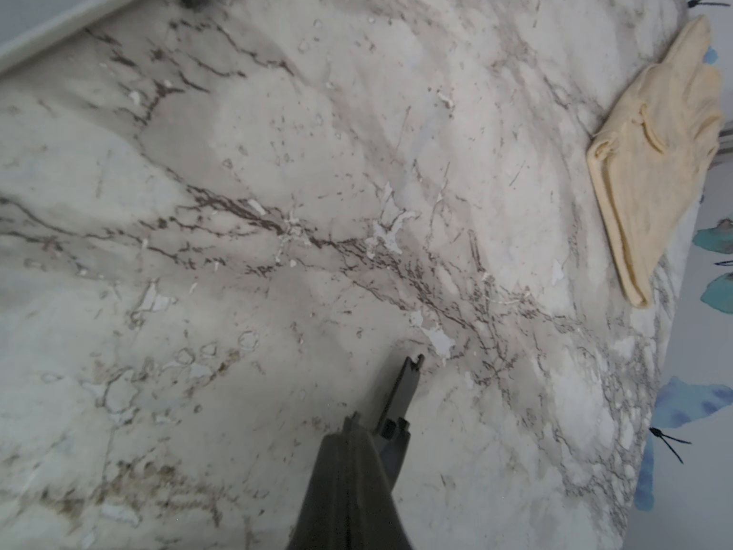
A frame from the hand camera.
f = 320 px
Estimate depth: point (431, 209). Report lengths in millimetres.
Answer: 147 millimetres
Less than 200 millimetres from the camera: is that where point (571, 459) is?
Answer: no
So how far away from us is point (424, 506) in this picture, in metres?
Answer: 0.152 metres
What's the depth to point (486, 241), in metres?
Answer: 0.171 metres
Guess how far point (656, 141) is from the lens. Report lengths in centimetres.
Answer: 27.3 centimetres
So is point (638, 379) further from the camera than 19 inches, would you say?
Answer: no
